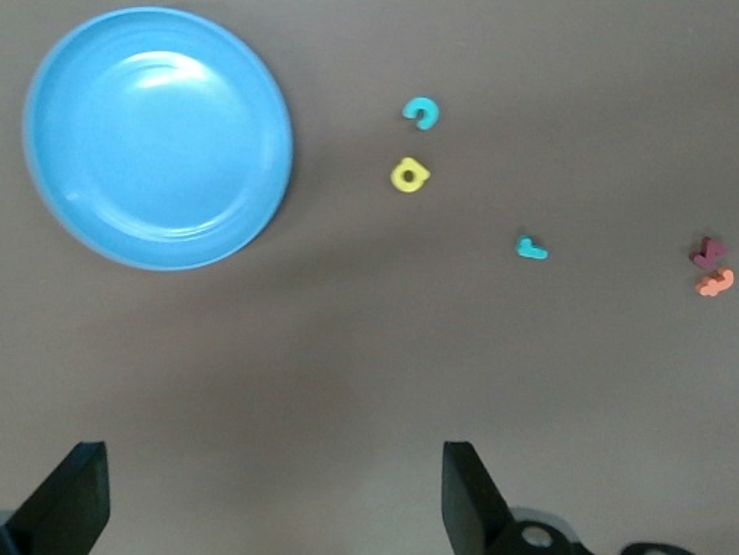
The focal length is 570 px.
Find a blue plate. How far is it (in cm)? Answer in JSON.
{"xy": [157, 130], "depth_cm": 44.1}
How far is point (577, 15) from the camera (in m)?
0.428
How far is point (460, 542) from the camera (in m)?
0.132
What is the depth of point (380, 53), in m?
0.432
